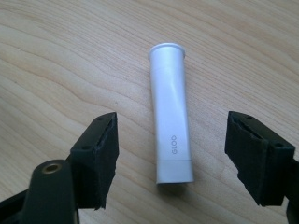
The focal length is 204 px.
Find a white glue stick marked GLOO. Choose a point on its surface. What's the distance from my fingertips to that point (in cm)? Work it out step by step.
Where the fingertips would meet: at (171, 123), depth ~ 11.2 cm
White glue stick marked GLOO: at (171, 120), depth ~ 12.1 cm
Forward = object depth - fingertip depth = 12.1 - 11.2 = 0.9 cm
Right of the fingertips ~ 0.0 cm
Down from the fingertips ~ -0.1 cm
Total distance = sqrt(forward**2 + right**2 + down**2) = sqrt(0.9**2 + 0.0**2 + (-0.1)**2) = 0.9 cm
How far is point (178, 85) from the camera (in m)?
0.130
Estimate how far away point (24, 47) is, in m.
0.162
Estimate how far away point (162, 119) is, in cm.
12.1
